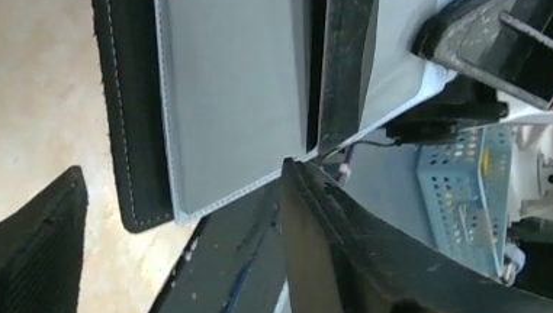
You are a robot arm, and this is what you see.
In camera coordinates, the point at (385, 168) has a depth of 0.779 m.
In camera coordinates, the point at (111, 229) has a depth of 0.333 m.
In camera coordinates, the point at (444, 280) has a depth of 0.093 m.
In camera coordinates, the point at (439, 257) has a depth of 0.102 m.
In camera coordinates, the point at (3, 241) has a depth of 0.094 m.
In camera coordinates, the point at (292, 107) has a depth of 0.193 m.
